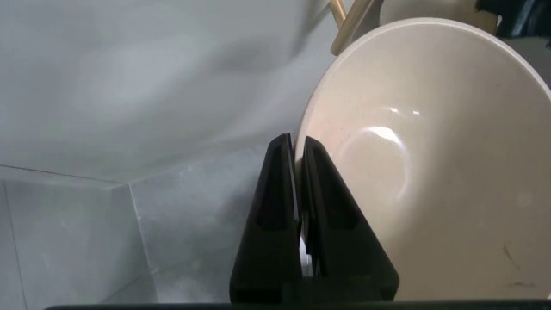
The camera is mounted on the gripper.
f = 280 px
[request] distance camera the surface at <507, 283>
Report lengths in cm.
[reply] Roughly 11.8 centimeters
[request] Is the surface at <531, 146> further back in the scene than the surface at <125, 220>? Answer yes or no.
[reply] No
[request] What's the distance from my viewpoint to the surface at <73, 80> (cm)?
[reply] Roughly 20.6 centimeters
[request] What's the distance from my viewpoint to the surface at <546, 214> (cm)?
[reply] Roughly 11.9 centimeters
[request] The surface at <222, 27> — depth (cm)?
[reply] Roughly 19.8 centimeters
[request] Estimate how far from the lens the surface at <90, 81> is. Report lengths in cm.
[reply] Roughly 21.4 centimeters
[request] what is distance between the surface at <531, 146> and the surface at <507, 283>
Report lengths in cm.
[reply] Roughly 6.1 centimeters
